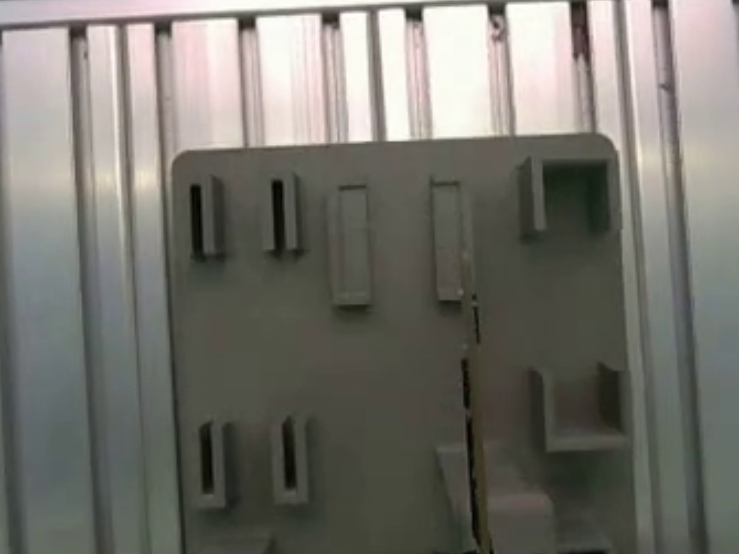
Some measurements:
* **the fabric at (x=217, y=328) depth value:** Not in the image
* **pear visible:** False
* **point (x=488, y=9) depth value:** 16.3 in
